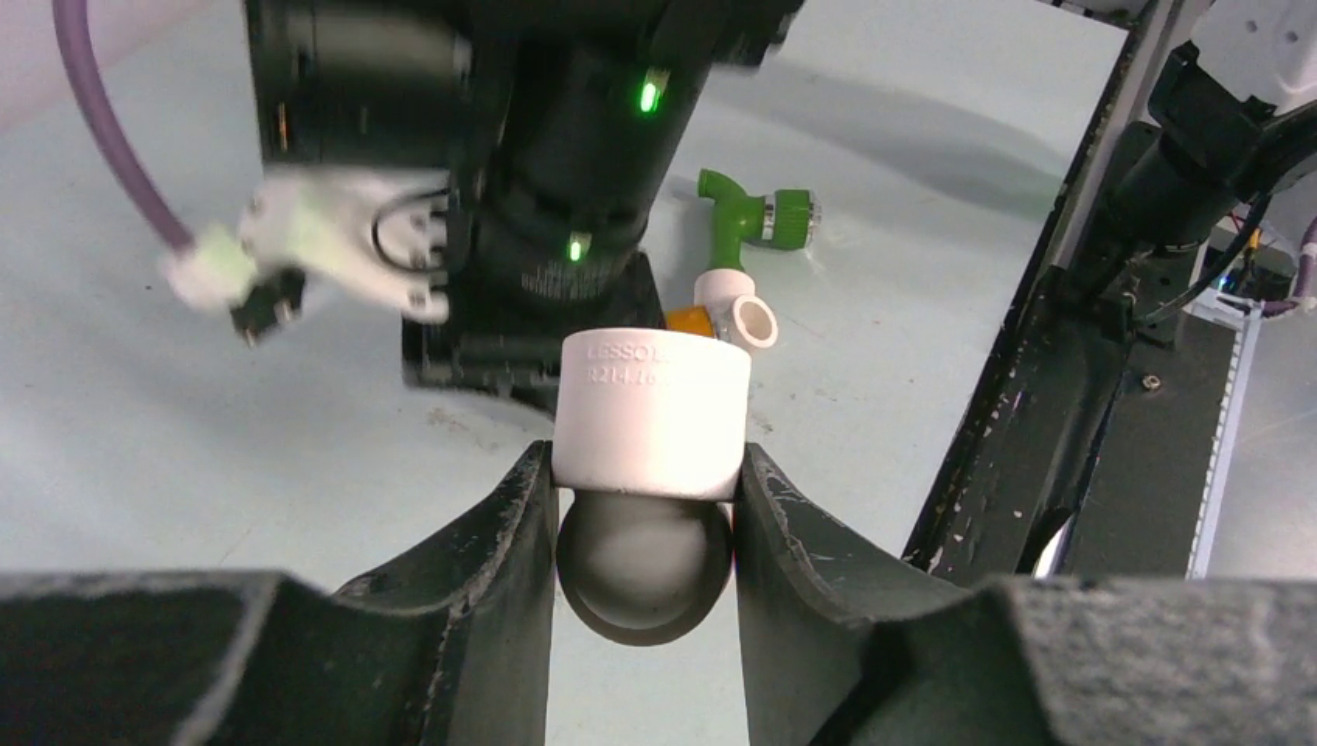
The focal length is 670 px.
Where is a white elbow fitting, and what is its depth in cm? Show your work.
Pixel: (651, 384)
Endpoints: (557, 405), (746, 420)
Size in the image = √((746 − 557)² + (420 − 405)²) = 190 px
Physical size ≈ 3.4 cm
Distance = focal length × physical size / size in the image = 670 × 3.4 / 190 = 12.0 cm
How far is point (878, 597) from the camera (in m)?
0.069
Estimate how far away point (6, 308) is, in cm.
43.0
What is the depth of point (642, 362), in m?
0.114
